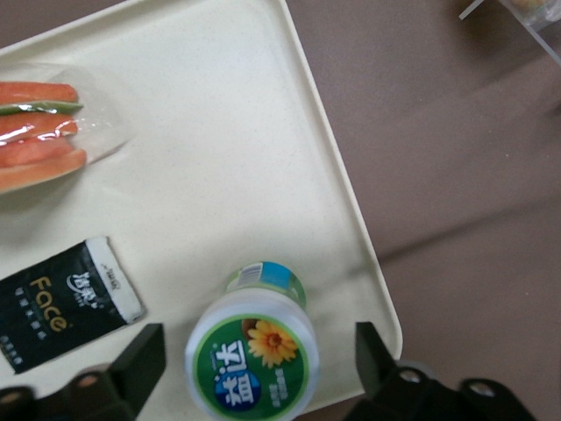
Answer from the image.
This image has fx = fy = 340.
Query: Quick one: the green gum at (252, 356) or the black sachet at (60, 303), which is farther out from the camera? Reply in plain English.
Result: The black sachet, it's more distant.
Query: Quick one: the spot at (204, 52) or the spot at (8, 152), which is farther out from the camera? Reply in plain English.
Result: The spot at (204, 52), it's more distant.
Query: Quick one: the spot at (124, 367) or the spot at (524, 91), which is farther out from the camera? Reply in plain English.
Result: The spot at (524, 91), it's more distant.
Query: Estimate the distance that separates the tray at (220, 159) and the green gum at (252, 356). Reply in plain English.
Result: Looks like 11.8cm.
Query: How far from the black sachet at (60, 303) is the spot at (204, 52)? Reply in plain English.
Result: Estimated: 16.7cm.
